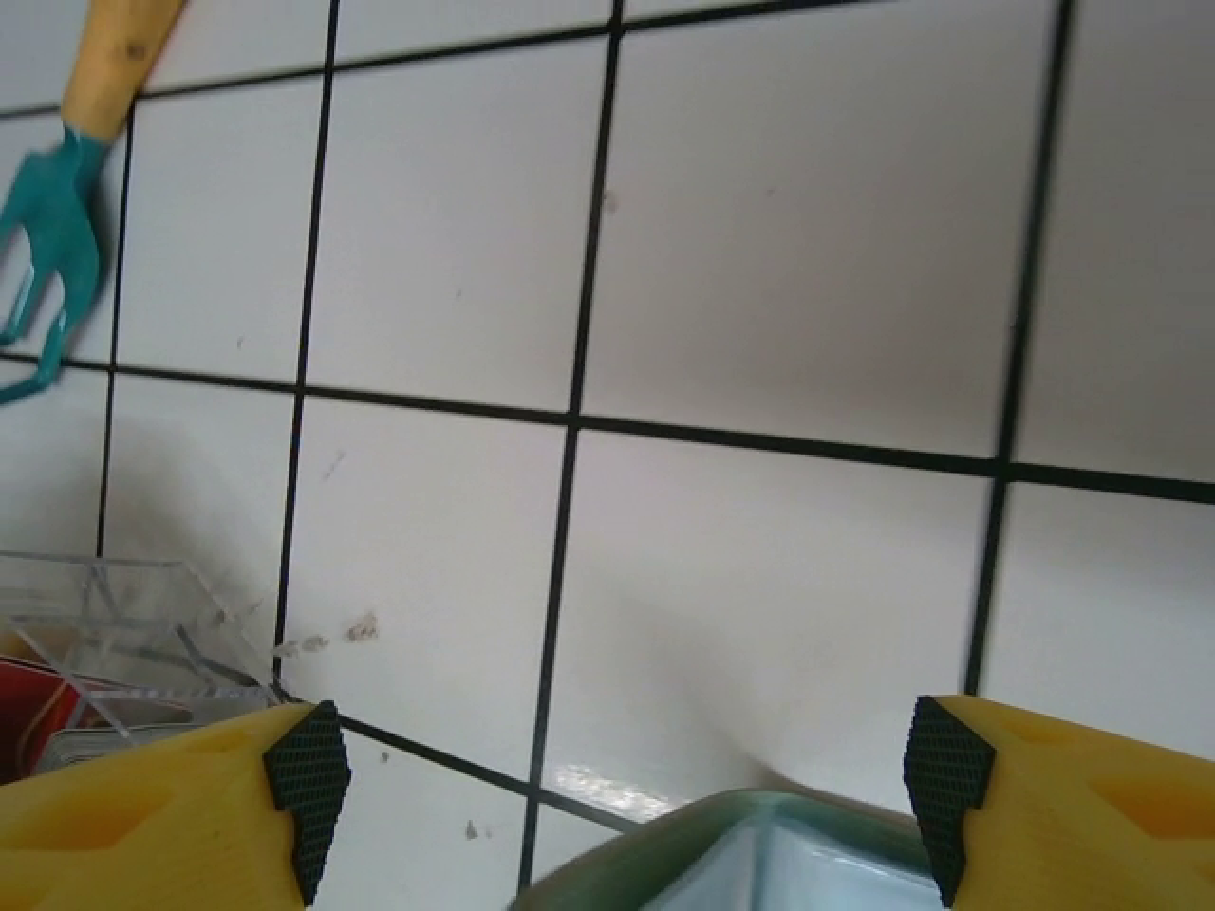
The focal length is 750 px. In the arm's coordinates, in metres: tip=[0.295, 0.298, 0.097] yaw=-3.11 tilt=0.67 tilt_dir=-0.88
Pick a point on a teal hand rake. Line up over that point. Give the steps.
Teal hand rake: at (124, 29)
Where the gripper would land: (790, 628)
Gap right in the image ≈ -0.211 m
Gap up in the image ≈ 0.193 m
Image right, in the arm's axes = (cos(yaw), sin(yaw)) = (cos(-3.11), sin(-3.11)) = (-1.000, -0.032)
Image up, in the arm's axes = (-sin(yaw), cos(yaw)) = (0.032, -1.000)
Move = gap right × image right + gap up × image up = -0.211 × (-1.000, -0.032) + 0.193 × (0.032, -1.000) = (0.217, -0.186) m
Target = tip + move = (0.295, 0.298) + (0.217, -0.186) = (0.512, 0.112) m
Length of the move = √(0.217² + (-0.186)²) = 0.286 m
Lined up before moving (within 0.02 m)? 0.286 ≥ 0.02, so no
